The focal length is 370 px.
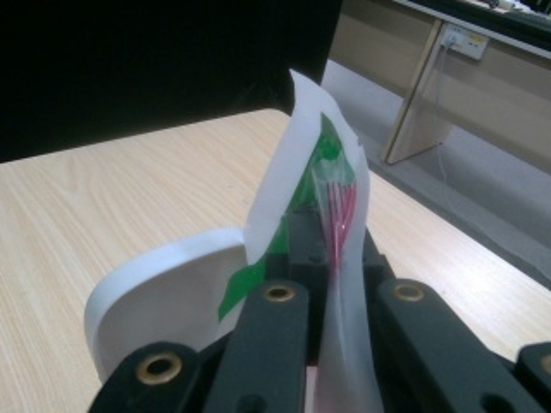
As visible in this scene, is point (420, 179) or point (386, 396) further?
point (420, 179)

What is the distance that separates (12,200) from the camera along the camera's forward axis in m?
0.38

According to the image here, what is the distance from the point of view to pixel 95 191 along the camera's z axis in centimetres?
41.4

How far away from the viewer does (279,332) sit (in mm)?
61

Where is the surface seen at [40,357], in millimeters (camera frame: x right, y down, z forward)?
(-169, 109, 271)

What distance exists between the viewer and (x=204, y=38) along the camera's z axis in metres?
1.04

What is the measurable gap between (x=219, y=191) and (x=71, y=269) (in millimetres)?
180

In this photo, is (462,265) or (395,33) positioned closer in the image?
(462,265)

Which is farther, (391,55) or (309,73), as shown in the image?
(391,55)

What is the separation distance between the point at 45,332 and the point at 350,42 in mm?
1867

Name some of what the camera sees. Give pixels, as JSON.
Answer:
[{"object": "pouch", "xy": [309, 145]}]

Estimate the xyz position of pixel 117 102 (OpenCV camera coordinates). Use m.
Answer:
(-0.400, -0.265, 0.960)

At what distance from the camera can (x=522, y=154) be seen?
142.1 centimetres

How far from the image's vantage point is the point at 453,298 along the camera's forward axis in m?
0.38

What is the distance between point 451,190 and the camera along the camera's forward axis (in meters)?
1.81

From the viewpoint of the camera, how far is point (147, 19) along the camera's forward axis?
890 millimetres

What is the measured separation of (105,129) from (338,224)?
1021 mm

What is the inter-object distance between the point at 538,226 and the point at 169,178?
184.6 cm
